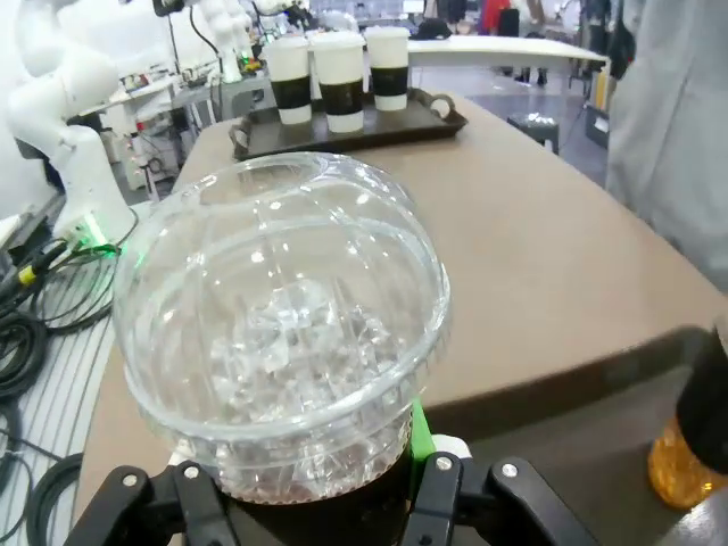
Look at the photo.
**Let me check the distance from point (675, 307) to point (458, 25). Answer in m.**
6.805m

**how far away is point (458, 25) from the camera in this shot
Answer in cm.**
557.2cm

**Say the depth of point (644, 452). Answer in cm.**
20.3cm

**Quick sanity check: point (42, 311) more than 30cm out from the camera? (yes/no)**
Yes

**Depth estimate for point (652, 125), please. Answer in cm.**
38.8cm

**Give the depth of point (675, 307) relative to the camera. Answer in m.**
0.300m

